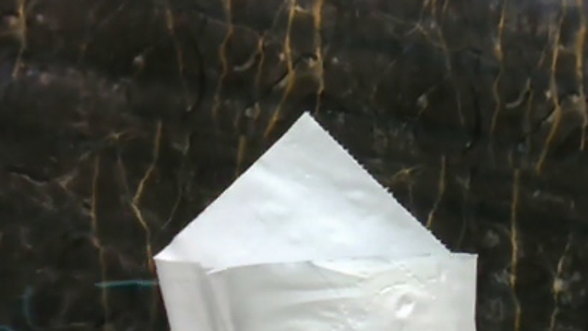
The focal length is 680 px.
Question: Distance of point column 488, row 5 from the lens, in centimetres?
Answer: About 35 cm from the camera.

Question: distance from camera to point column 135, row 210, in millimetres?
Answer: Around 330 mm.

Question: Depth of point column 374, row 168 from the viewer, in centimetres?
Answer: Its depth is about 34 cm.

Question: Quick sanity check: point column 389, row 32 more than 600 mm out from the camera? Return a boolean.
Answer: False

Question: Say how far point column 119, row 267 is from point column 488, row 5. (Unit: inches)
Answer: Looks like 9 in.

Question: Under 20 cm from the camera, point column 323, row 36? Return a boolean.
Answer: False

